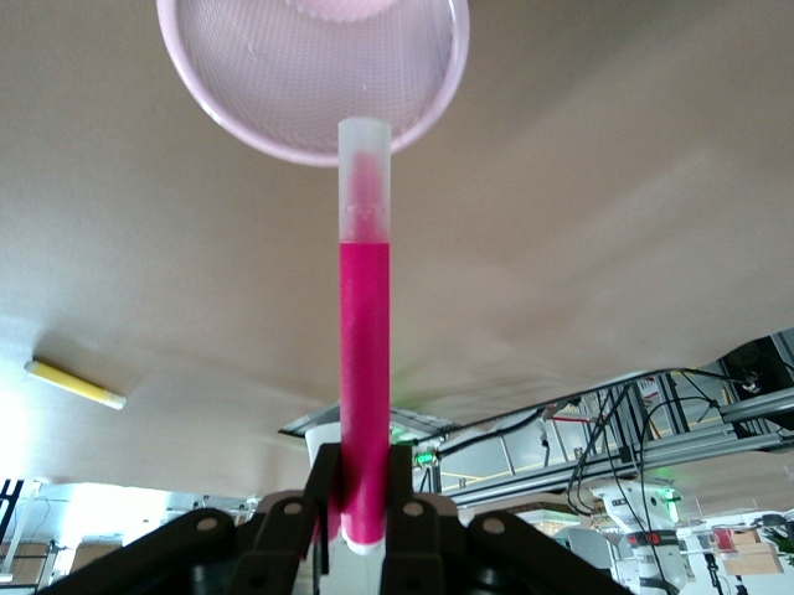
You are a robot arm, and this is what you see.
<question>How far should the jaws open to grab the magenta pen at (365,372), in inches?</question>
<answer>0.6 inches.</answer>
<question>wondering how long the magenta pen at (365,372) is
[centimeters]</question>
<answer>12.5 centimeters.</answer>
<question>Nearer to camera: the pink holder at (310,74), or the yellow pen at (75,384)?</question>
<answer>The pink holder.</answer>
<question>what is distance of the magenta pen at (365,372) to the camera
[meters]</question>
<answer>0.139 meters.</answer>
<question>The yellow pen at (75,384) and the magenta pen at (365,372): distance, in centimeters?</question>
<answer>56.3 centimeters.</answer>
